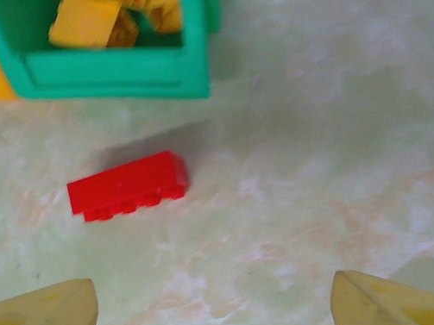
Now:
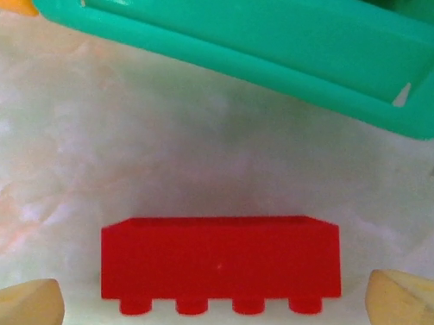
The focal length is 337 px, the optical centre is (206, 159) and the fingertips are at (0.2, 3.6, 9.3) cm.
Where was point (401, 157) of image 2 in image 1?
[226, 111]
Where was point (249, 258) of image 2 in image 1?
[133, 176]
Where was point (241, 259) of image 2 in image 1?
[129, 178]
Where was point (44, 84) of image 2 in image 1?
[37, 133]
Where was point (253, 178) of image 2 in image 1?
[150, 147]
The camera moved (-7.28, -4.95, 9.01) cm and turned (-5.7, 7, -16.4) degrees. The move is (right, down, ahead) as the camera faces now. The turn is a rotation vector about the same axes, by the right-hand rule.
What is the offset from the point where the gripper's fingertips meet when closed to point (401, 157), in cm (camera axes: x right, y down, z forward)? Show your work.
In image 1: (226, 111)
Lens distortion: small
Without the rotation = (226, 111) rotated by (5.7, -7, 16.4) degrees = (203, 79)
Parallax in x = 203 − 401 = -198 px
Pixels from centre = 203 − 206 = -3 px
Depth = (focal length × move right − pixels from centre × move ahead) / parallax = (337 × (-7.28) − (-3) × 9.01) / (-198) = (-2453.36 − (-27.03)) / (-198) = -2426.33 / (-198) = 12.3 cm
Right of the camera = (x − centre x) × depth / focal length = (401 − 206) × 12.3 / 337 = 7.1 cm
Down from the camera = (y − centre y) × depth / focal length = (157 − 159) × 12.3 / 337 = -0.1 cm
Offset = (right, down, depth) − fingertips = (7.1, -0.1, 12.3) − (0.2, 3.6, 9.3) = (6.9, -3.7, 3.0) cm
Between the fingers? no
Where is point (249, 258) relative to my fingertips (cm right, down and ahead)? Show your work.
In image 1: (133, 176)
Lens distortion: small
Without the rotation = (133, 176) rotated by (5.7, -7, 16.4) degrees = (92, 115)
Parallax in x = 92 − 249 = -157 px
Pixels from centre = 92 − 206 = -114 px
Depth = (focal length × move right − pixels from centre × move ahead) / parallax = (337 × (-7.28) − (-114) × 9.01) / (-157) = (-2453.36 − (-1027.14)) / (-157) = -1426.22 / (-157) = 9.1 cm
Right of the camera = (x − centre x) × depth / focal length = (249 − 206) × 9.1 / 337 = 1.2 cm
Down from the camera = (y − centre y) × depth / focal length = (258 − 159) × 9.1 / 337 = 2.7 cm
Offset = (right, down, depth) − fingertips = (1.2, 2.7, 9.1) − (0.2, 3.6, 9.3) = (1.0, -0.9, -0.2) cm
Between the fingers? yes
